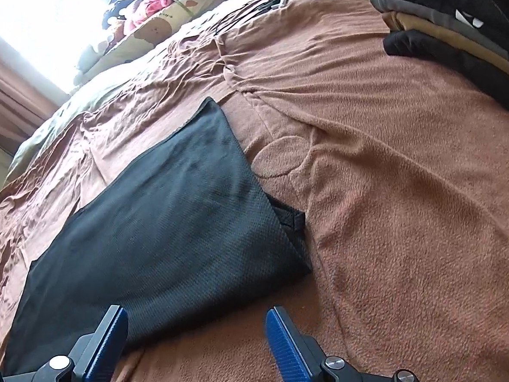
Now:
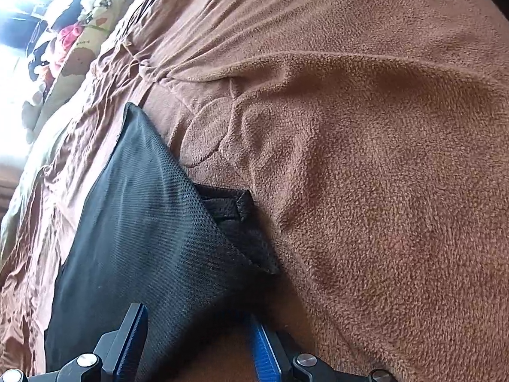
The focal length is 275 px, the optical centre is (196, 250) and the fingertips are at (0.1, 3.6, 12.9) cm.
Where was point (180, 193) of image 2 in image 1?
[253, 193]
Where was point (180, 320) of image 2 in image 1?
[228, 282]
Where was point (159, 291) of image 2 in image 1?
[206, 258]
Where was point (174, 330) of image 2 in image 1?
[220, 288]
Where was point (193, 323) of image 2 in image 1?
[241, 286]
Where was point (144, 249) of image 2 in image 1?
[198, 222]
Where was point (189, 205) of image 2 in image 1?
[259, 205]
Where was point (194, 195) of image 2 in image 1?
[266, 199]
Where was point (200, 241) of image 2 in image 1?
[261, 233]
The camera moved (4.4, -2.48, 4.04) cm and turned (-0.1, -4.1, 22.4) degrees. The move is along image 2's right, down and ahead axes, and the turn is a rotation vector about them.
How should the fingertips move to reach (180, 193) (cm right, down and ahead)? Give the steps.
In image 1: (253, 193)
Lens distortion: small
With the camera's turn undone = (253, 193) rotated by (0.1, 4.1, -22.4) degrees = (247, 170)
Disparity in x = 247 - 180 = 67 px
Pixels from centre = 247 - 196 = 51 px
Depth = (focal length * move right - pixels from centre * move ahead) / disparity = (275 * 4.4 - 51 * 4.04) / 67 = (1210 - 206.04) / 67 = 1003.96 / 67 = 15.0 cm
Right of the camera = (x - centre x) * depth / focal length = (180 - 196) * 15.0 / 275 = -0.9 cm
Down from the camera = (y - centre y) * depth / focal length = (193 - 250) * 15.0 / 275 = -3.1 cm
From the fingertips = (right, down, depth) - fingertips = (-0.9, -3.1, 15.0) - (0.1, 3.6, 12.9) = (-1.0, -6.7, 2.1) cm
Would closing now pinch that exact spot? no
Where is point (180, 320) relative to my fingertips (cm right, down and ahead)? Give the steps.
In image 1: (228, 282)
Lens distortion: small
With the camera's turn undone = (228, 282) rotated by (0.1, 4.1, -22.4) degrees = (258, 263)
Disparity in x = 258 - 180 = 78 px
Pixels from centre = 258 - 196 = 62 px
Depth = (focal length * move right - pixels from centre * move ahead) / disparity = (275 * 4.4 - 62 * 4.04) / 78 = (1210 - 250.48) / 78 = 959.52 / 78 = 12.3 cm
Right of the camera = (x - centre x) * depth / focal length = (180 - 196) * 12.3 / 275 = -0.7 cm
Down from the camera = (y - centre y) * depth / focal length = (320 - 250) * 12.3 / 275 = 3.1 cm
From the fingertips = (right, down, depth) - fingertips = (-0.7, 3.1, 12.3) - (0.1, 3.6, 12.9) = (-0.8, -0.5, -0.6) cm
Would closing now pinch that exact spot? yes
